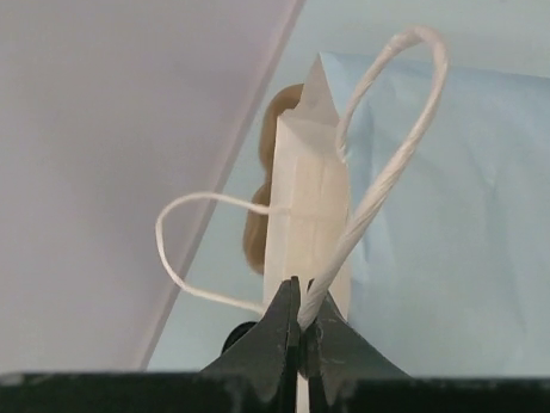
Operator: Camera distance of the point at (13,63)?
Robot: 47.3 centimetres
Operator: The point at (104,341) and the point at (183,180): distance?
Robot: 25.2 centimetres
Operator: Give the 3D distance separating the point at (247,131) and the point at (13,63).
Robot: 28.1 centimetres
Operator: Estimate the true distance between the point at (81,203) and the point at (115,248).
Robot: 8.0 centimetres
